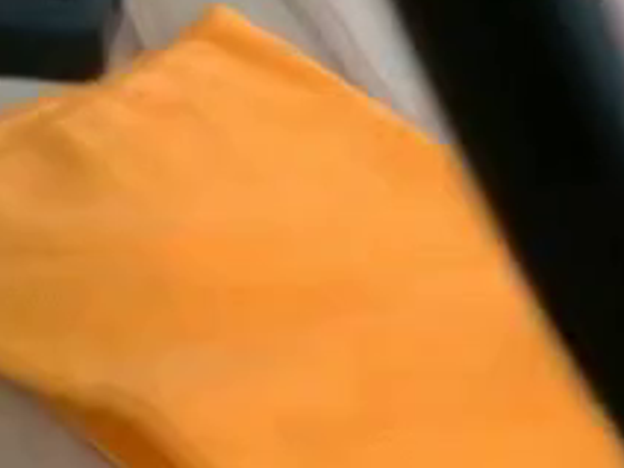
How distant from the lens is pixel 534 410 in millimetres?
301

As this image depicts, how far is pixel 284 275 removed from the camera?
327 millimetres

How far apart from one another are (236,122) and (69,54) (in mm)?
155

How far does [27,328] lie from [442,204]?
15.9cm

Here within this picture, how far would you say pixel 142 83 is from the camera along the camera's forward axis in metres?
0.39

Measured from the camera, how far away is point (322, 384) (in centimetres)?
29.7

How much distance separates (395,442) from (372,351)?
1.39 inches

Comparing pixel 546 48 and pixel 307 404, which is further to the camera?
pixel 307 404

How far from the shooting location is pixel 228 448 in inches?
10.73

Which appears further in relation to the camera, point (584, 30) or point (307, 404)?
point (307, 404)

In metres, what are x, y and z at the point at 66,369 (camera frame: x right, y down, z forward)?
(-0.073, 0.041, 0.283)

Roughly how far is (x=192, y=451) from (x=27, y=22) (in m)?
0.12

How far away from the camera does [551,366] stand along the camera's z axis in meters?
0.32

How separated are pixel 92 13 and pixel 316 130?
166mm

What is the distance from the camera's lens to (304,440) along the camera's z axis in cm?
28.1

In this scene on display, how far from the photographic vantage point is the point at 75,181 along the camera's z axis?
13.41 inches

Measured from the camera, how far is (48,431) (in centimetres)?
27.0

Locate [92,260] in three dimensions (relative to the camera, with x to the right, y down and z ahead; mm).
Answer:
(-72, 9, 316)

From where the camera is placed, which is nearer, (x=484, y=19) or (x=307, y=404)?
(x=484, y=19)

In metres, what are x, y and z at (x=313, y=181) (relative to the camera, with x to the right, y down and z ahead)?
(0.001, -0.019, 0.363)

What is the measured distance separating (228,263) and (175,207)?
0.03 metres
